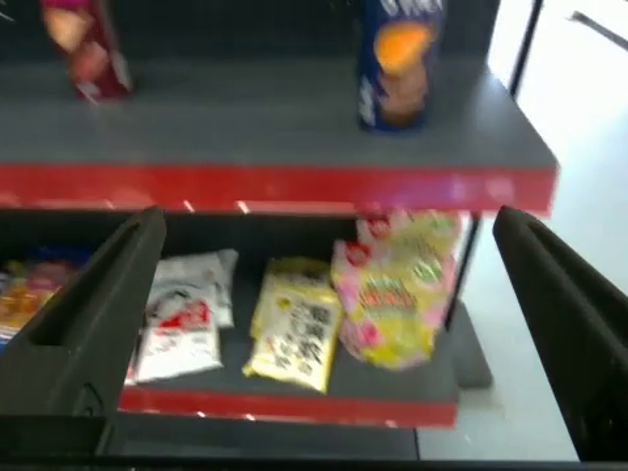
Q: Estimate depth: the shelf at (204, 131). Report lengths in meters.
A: 0.431
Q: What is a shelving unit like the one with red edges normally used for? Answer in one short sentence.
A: It is used to store or display items.
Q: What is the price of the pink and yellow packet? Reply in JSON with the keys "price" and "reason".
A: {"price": null, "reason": "No readable price can be seen for the packet, so I can't tell."}
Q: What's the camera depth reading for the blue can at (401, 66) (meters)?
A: 0.365
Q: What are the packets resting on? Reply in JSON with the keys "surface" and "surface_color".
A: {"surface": "shelf", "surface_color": "dark gray"}
